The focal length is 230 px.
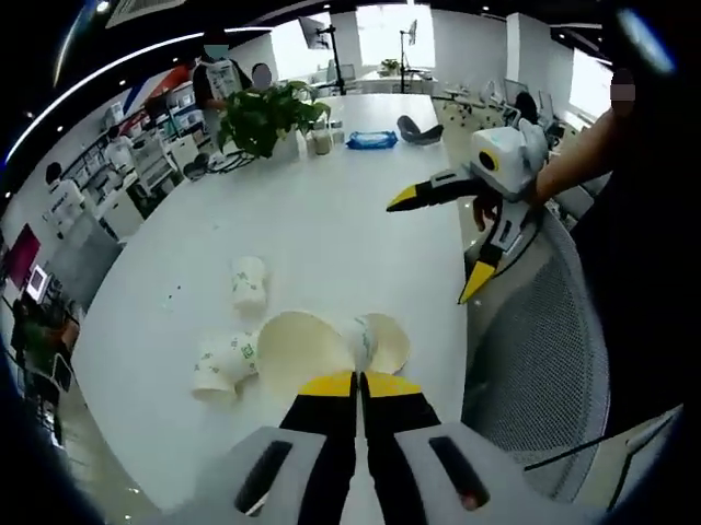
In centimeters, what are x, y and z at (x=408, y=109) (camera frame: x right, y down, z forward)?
(29.4, -85.4, 107.9)

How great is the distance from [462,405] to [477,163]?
0.316m

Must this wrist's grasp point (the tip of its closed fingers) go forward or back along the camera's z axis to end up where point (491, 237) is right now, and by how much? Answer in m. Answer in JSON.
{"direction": "forward", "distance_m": 0.092}

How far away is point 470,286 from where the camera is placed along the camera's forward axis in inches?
8.64

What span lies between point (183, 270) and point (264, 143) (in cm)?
46.6

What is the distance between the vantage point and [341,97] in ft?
4.914

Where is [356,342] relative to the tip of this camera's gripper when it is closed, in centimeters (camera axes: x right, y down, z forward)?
(0.3, -0.4, 0.2)

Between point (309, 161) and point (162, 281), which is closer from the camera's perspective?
point (162, 281)

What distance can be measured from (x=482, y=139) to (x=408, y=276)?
10.14 inches

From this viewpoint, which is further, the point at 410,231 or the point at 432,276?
the point at 410,231

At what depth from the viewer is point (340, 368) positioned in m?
0.112

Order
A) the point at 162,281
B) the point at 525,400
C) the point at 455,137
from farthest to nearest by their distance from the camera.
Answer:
the point at 455,137
the point at 162,281
the point at 525,400

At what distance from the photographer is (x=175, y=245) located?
535 millimetres

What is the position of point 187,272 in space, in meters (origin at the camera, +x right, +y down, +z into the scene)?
(-0.409, 0.028, 0.455)

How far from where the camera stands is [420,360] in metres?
0.296

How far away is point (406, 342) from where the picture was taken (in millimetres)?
221

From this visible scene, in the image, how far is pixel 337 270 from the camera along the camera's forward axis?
412 mm

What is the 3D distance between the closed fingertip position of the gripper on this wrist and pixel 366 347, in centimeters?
2.2

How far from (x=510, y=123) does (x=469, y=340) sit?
2738 millimetres

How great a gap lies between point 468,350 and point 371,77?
391.0cm

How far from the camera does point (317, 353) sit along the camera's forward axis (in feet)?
0.383

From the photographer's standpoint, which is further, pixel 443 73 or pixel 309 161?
pixel 443 73

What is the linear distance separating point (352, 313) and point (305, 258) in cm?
15.1

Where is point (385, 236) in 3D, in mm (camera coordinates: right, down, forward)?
(57, -48, 453)

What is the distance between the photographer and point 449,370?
0.279m

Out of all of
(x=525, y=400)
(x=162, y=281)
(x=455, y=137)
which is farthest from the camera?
(x=455, y=137)

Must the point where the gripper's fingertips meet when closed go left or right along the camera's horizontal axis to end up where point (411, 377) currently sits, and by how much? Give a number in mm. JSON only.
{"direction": "right", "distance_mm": 78}
